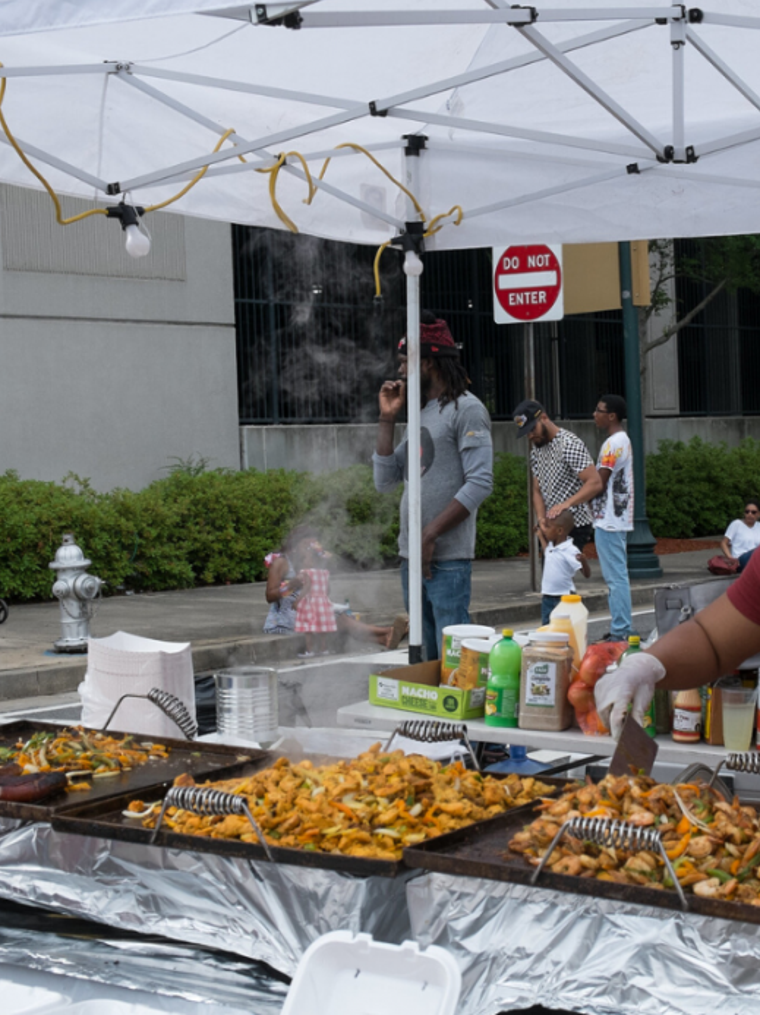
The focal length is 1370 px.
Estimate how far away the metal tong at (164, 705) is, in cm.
398.0
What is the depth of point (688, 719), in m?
4.367
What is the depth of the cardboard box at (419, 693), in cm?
472.3
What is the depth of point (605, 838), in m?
2.398
